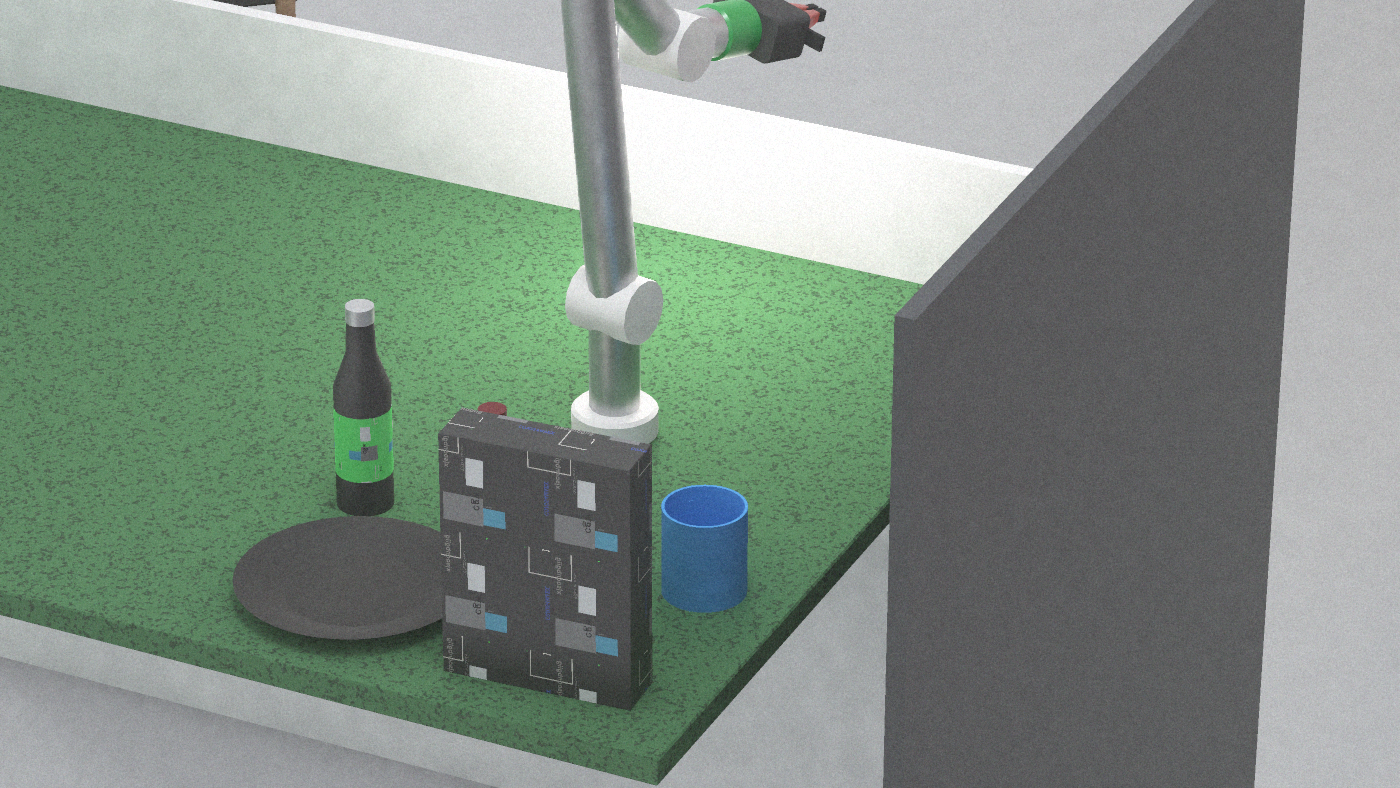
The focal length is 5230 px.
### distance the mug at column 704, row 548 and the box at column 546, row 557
About 0.23 m apart.

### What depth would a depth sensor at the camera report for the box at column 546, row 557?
Looks like 5.04 m.

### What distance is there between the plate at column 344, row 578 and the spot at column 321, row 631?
roughly 0.12 m

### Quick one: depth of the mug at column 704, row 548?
About 5.21 m.

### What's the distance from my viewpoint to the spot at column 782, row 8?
Close to 5.58 m.

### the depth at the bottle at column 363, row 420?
The camera is 5.36 m from the bottle at column 363, row 420.

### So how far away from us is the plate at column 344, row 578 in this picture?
Roughly 5.30 m from the viewpoint.

